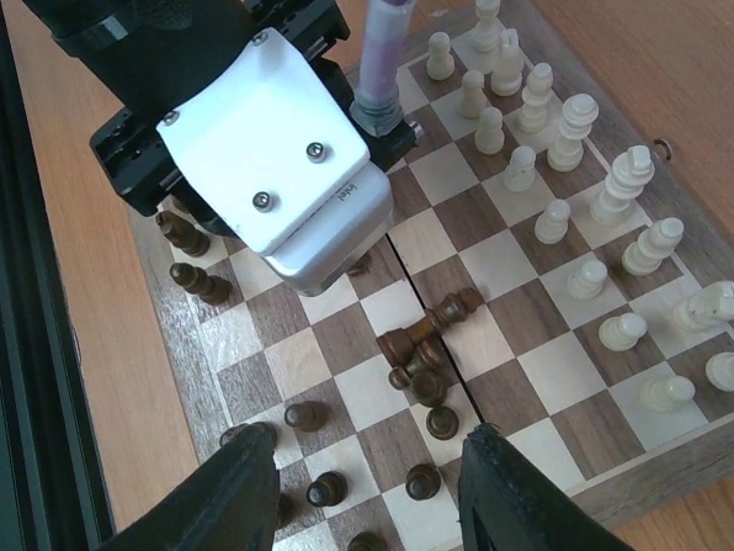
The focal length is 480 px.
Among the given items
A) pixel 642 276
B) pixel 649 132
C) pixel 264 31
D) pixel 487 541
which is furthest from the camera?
pixel 649 132

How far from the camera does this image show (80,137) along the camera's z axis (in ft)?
1.22

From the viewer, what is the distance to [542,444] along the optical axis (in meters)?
0.22

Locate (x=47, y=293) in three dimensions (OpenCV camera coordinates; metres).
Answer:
(-0.231, 0.013, 0.343)

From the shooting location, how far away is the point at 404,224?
0.878 ft

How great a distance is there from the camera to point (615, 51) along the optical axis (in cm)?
30.3

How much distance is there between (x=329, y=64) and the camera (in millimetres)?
184

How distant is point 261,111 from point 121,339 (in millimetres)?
230

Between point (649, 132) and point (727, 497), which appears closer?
point (727, 497)

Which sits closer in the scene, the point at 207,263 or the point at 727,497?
the point at 727,497

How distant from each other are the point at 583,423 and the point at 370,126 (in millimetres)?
170

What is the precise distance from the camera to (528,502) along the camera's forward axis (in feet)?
0.20

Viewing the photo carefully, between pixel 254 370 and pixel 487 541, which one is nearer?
pixel 487 541

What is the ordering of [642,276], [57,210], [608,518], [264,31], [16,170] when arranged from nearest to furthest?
[264,31] → [608,518] → [642,276] → [57,210] → [16,170]

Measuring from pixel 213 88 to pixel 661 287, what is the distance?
21.7cm

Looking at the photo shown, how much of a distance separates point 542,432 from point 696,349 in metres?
0.08

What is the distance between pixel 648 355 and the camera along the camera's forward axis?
0.22m

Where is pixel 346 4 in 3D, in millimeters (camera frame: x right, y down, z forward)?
(-15, -201, 358)

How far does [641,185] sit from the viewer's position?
20.7cm

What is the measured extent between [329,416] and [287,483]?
3.9cm

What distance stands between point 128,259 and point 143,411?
104 mm

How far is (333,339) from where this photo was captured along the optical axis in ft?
0.84

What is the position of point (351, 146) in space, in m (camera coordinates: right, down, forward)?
(-0.004, -0.035, 0.132)
